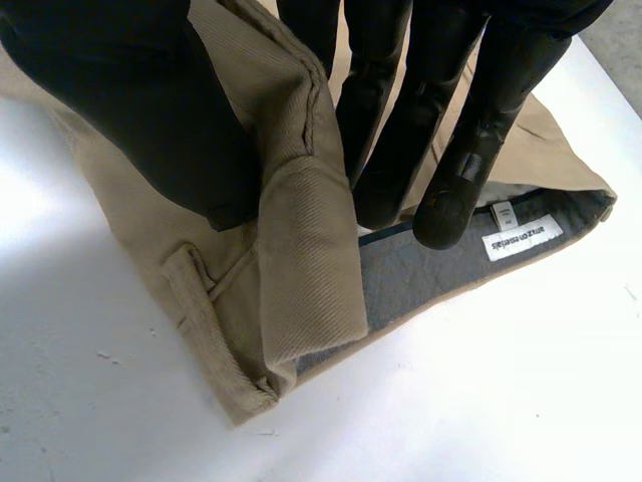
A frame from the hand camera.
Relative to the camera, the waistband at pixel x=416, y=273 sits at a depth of 0.214 meters.
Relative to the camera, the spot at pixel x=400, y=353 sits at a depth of 0.190 meters.
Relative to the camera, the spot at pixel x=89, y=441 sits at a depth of 0.119 meters.
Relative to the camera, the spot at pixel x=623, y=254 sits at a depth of 0.354 meters.
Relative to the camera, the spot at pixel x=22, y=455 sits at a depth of 0.111 meters.
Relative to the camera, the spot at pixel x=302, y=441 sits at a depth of 0.150 meters.
